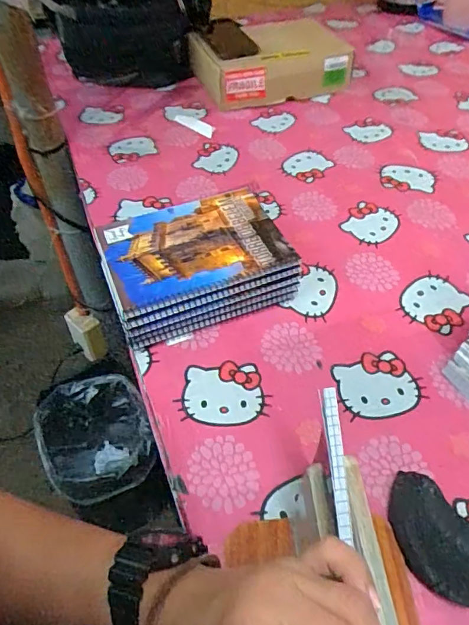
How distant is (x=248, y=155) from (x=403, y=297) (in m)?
0.37

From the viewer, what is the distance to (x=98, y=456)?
1176mm

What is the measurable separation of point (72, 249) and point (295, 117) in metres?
0.49

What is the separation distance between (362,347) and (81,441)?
0.83 metres

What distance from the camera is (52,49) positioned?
3.442 feet

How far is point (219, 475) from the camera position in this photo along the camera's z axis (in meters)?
0.41

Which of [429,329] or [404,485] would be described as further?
[429,329]

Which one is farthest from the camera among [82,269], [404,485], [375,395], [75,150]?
[82,269]

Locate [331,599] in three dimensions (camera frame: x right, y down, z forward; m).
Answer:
(0.042, 0.126, 0.204)

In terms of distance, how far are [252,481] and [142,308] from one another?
0.641 feet

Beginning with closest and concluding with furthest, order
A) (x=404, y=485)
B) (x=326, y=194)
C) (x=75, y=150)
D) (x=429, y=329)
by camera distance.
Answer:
(x=404, y=485)
(x=429, y=329)
(x=326, y=194)
(x=75, y=150)

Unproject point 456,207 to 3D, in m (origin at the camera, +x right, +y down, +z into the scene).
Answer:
(0.312, -0.148, 0.656)

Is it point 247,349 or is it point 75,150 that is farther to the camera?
point 75,150

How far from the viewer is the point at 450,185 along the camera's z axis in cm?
70.1

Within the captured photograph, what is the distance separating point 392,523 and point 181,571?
0.20 metres

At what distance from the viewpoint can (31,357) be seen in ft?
5.02

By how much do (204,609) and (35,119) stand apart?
0.73 meters

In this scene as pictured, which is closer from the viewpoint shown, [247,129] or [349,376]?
[349,376]

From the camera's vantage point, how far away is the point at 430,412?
17.73 inches

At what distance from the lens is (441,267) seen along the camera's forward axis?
0.59m

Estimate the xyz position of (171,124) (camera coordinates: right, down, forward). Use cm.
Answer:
(-11.3, -33.4, 83.1)

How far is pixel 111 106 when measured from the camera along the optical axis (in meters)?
0.87

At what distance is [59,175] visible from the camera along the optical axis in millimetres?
792
